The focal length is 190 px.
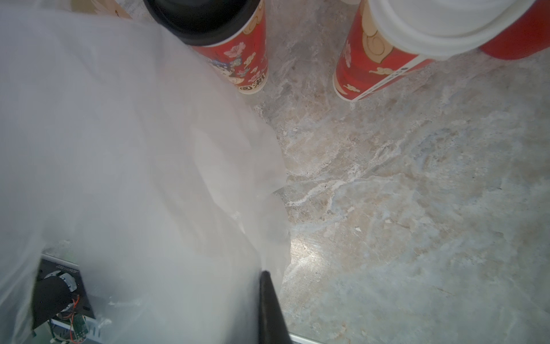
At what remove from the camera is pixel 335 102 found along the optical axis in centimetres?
28.3

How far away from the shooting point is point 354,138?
0.283 meters

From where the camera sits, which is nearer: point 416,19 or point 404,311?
point 416,19

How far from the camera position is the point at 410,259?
283mm

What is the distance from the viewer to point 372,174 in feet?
0.926

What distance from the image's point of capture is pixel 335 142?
0.287 m

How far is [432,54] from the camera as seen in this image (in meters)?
0.123

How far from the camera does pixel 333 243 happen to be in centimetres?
29.7

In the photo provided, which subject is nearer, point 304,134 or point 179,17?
point 179,17

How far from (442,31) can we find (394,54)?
0.027 metres

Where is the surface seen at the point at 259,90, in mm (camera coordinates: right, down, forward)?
(-6, -117, 297)

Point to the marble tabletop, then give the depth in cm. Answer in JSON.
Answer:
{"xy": [417, 208], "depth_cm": 27.7}

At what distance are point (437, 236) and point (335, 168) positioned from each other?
16.9 centimetres

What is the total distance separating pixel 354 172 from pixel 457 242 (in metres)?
0.169

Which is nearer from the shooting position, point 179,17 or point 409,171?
point 179,17

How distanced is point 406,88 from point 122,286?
35.1 centimetres

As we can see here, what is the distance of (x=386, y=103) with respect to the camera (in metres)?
0.273

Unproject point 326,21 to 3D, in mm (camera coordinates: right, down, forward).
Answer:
(92, -203, 278)
